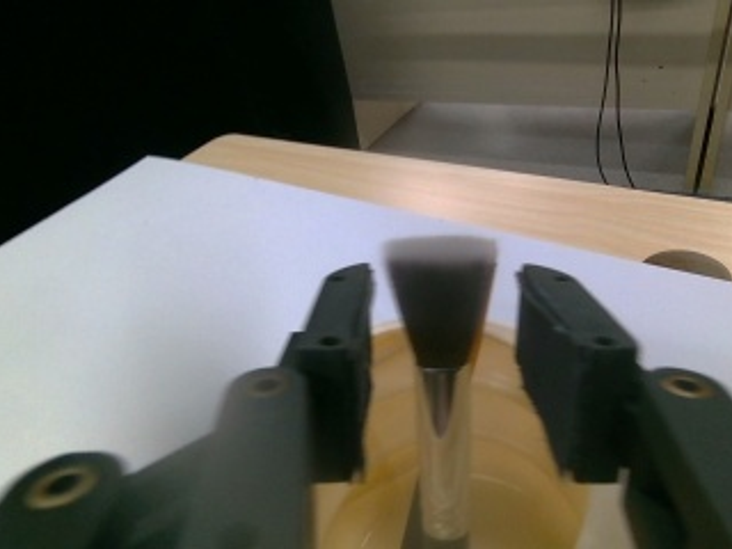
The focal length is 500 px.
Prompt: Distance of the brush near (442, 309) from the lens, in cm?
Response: 9.0

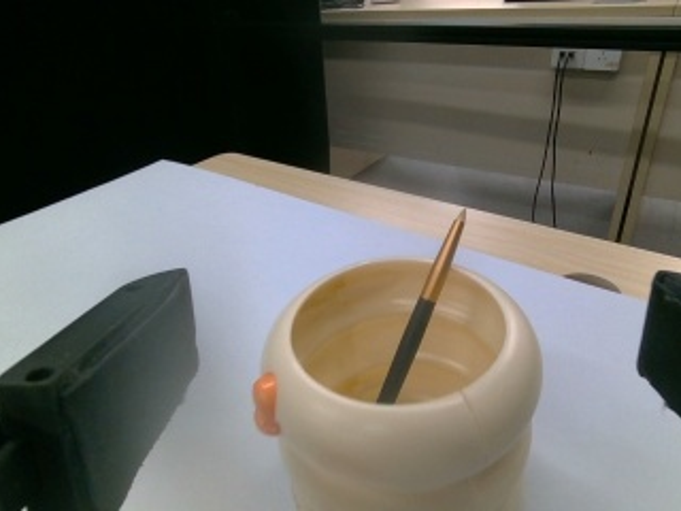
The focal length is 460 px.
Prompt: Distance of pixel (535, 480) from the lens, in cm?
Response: 20.8

